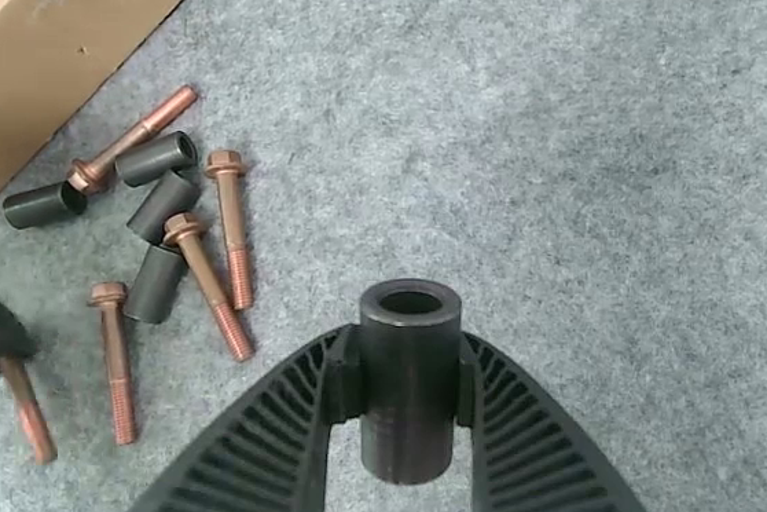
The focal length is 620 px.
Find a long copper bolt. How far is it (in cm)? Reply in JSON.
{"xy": [182, 227], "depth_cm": 28.8}
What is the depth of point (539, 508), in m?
0.085
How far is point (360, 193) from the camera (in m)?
0.292
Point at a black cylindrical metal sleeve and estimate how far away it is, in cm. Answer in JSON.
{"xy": [411, 317], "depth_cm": 11.9}
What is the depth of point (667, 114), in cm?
27.1
